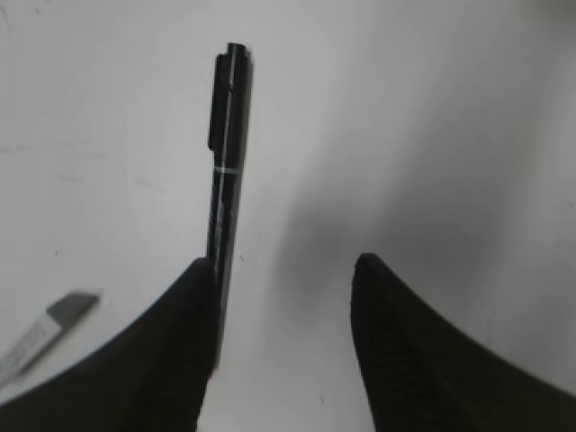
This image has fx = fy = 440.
Operator: Up or down, in the image from the gripper's camera, to point the fingers at the pen @ x=229, y=117? Return JSON.
Robot: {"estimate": "up"}
Operator: Work out how far the pen @ x=229, y=117 is from the camera's viewpoint. Report lengths in inches. Return JSON.
Robot: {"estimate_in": 6.2}
